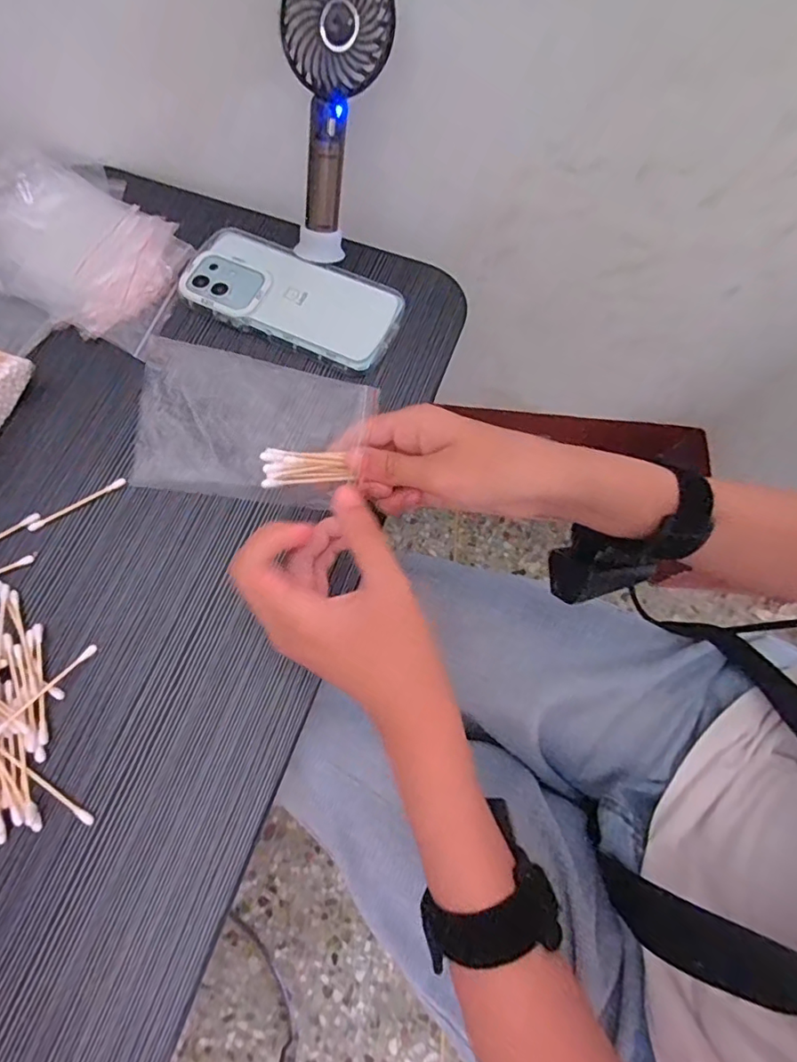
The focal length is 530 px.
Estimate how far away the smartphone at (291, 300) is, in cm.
41.3
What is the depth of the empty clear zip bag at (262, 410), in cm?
28.9
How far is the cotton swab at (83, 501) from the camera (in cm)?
35.9
